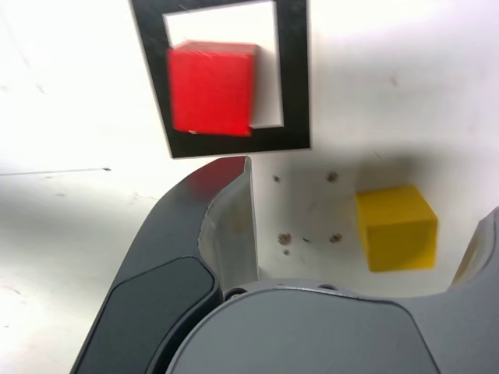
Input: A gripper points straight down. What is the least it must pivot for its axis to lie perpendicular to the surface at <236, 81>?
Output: 1°.
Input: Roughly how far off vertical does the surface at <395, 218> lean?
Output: 2°.
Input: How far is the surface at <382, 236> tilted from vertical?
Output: 83°.
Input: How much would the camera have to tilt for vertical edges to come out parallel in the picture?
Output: 59°.
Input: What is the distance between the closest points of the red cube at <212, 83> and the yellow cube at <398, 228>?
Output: 92 mm.
